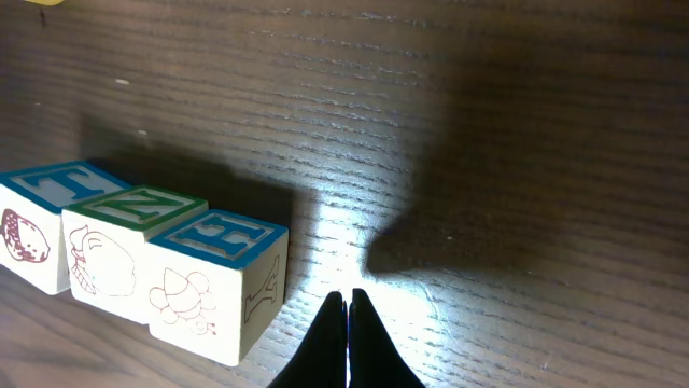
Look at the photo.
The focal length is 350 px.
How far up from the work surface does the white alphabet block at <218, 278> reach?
1.2 in
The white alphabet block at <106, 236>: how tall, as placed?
1.2 in
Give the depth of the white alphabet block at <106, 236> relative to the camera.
3.7 in
